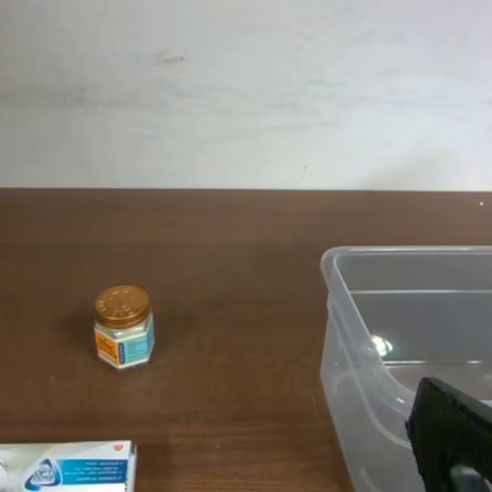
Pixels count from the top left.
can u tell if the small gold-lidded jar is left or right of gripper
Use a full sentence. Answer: From the hand's current position, the small gold-lidded jar is to the left.
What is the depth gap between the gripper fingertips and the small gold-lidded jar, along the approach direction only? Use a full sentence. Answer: The along-axis distance from the fingertips to the small gold-lidded jar works out to 19.4 cm.
